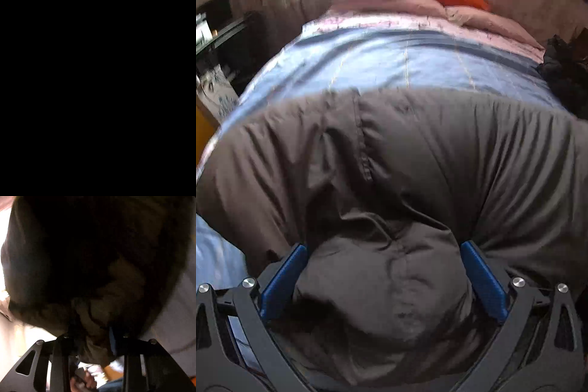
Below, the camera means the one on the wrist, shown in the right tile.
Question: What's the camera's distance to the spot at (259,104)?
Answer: about 13.5 in

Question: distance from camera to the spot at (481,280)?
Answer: about 3.3 in

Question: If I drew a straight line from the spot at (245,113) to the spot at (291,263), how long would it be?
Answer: about 18.8 in

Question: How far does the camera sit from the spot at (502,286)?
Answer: about 2.7 in

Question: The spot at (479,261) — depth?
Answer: about 3.5 in

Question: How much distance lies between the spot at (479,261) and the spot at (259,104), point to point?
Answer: about 21.2 in

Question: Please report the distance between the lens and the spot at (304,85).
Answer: about 14.2 in

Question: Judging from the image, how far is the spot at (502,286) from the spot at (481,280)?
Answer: about 0.7 in

